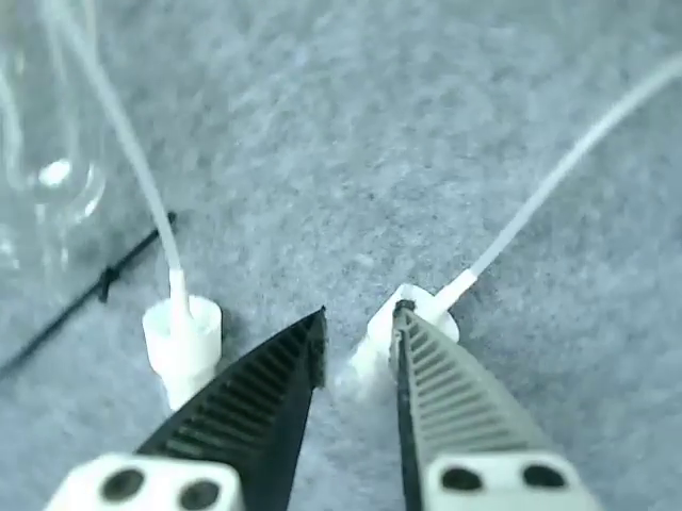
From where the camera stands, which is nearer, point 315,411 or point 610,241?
point 610,241

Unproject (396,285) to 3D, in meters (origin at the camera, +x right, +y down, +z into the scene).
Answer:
(0.017, 0.009, 0.149)

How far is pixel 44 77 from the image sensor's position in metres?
0.13

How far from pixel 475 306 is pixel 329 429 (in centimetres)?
7.0

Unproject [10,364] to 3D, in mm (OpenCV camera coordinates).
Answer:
(-120, 39, 174)

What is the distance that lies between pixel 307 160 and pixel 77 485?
0.09 metres

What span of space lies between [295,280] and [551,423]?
101 millimetres

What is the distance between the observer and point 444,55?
12.3 cm

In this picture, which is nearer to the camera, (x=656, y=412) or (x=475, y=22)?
(x=475, y=22)

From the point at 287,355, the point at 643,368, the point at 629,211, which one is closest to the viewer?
the point at 287,355

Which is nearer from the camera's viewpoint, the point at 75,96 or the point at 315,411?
the point at 75,96

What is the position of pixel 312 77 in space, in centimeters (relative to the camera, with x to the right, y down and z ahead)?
(-0.8, -4.7, 12.7)

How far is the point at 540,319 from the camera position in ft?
0.49

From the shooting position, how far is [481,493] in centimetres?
7.0

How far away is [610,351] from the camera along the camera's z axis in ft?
0.50

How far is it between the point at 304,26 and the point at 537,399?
0.14 m

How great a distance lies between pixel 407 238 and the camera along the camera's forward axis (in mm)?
143

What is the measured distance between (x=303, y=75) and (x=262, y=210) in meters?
0.04

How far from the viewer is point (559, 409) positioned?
164 millimetres

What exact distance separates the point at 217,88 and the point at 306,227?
4.5 centimetres

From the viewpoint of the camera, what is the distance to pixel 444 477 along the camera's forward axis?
74 millimetres

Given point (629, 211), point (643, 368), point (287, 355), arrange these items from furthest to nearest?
point (643, 368)
point (629, 211)
point (287, 355)

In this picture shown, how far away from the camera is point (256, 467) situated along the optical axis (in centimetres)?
8.2
